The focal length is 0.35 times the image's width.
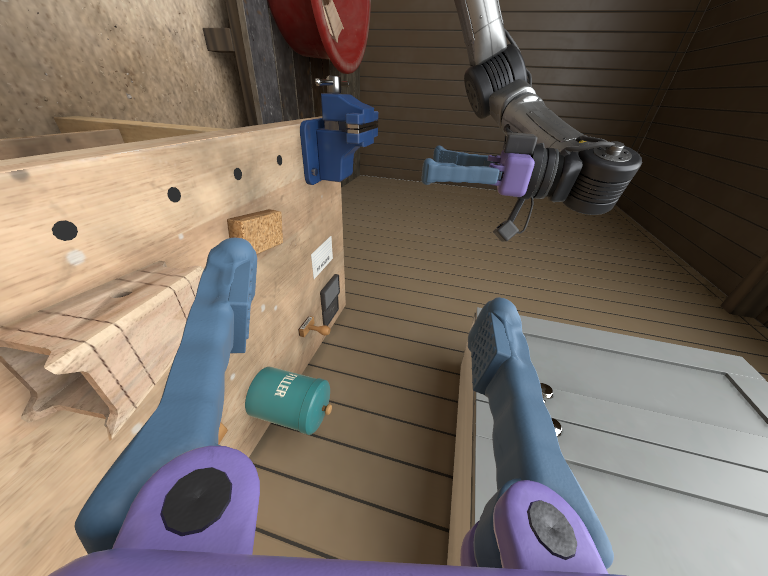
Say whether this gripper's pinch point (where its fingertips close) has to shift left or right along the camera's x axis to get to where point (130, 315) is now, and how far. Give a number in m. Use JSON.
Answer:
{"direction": "left", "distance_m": 0.222}

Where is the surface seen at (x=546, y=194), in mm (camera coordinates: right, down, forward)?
(214, -123, 386)

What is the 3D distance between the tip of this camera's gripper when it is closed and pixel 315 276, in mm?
694

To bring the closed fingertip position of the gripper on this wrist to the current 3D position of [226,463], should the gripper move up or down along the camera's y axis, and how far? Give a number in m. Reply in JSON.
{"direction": "down", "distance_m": 0.027}

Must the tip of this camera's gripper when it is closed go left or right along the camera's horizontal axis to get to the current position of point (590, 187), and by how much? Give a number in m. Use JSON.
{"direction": "right", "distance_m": 0.261}

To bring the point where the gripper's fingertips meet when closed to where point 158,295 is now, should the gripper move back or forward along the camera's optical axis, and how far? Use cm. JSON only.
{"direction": "forward", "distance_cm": 15.8}

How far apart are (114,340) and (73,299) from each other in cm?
8.0

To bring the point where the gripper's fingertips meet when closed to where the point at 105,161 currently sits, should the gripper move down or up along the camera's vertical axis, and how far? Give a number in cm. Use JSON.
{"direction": "up", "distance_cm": 12.9}

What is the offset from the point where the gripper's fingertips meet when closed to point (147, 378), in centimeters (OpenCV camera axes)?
(-22.4, 8.4, 14.9)

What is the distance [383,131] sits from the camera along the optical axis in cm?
260.1

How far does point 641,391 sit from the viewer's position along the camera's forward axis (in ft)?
1.946

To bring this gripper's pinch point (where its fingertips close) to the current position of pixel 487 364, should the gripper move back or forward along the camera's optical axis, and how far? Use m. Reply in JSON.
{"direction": "back", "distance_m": 0.026}

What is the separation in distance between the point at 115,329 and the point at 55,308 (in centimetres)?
7.1

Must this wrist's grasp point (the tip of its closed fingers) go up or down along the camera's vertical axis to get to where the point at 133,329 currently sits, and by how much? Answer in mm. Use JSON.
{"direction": "down", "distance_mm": 34}

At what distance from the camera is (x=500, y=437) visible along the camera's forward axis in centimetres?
8.9

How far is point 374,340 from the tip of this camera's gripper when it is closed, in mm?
868

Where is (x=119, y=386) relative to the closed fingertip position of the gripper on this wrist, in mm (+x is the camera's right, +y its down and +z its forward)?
(-225, 82, 121)

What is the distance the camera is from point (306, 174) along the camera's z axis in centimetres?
65.2

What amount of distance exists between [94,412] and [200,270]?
164mm

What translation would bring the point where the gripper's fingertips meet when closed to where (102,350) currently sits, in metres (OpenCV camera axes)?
(-0.223, 0.047, 0.103)
